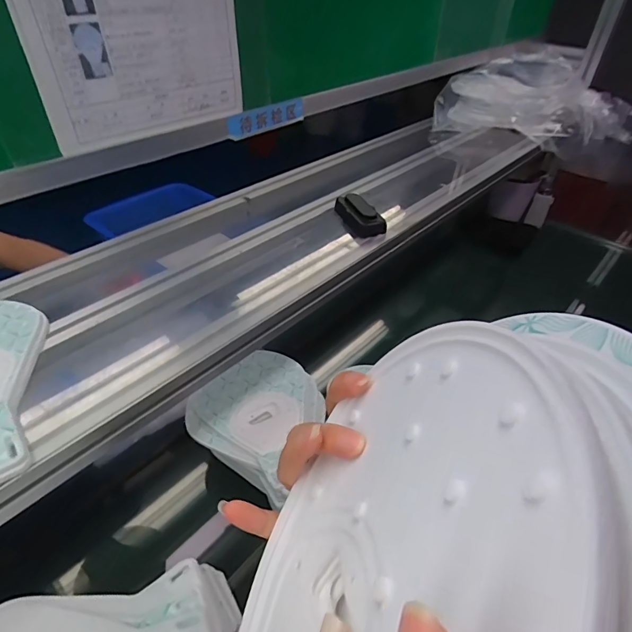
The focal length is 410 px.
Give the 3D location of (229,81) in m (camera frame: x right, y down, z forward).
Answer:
(-0.099, -0.269, 0.473)

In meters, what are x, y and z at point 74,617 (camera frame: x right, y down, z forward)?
(-0.224, 0.281, 0.384)

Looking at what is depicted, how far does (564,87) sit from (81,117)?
1.00 m

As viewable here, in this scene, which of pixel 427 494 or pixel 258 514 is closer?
pixel 427 494

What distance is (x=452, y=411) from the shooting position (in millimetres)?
153

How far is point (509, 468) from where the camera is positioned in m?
0.11

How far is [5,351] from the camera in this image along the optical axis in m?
0.42

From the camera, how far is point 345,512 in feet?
0.61

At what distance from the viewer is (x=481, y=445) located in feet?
0.42

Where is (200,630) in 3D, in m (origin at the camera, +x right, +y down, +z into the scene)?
(-0.093, 0.254, 0.334)

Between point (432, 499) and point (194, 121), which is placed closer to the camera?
point (432, 499)

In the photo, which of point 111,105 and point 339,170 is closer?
point 111,105

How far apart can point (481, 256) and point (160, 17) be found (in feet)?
3.71

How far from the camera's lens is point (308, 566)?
0.628 feet

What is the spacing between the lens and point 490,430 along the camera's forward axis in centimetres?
12.8

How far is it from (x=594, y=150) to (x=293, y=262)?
2.807 ft

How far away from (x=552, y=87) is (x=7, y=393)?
1148mm

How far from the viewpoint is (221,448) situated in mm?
590

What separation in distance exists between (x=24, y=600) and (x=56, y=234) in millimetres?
976

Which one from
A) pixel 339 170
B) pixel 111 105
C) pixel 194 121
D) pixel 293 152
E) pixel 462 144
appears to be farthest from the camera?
pixel 293 152

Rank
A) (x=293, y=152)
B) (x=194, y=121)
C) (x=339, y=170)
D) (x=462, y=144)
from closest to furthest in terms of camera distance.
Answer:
(x=194, y=121), (x=339, y=170), (x=462, y=144), (x=293, y=152)

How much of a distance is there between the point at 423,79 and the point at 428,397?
70.4 centimetres

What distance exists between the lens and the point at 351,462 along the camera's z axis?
202 millimetres
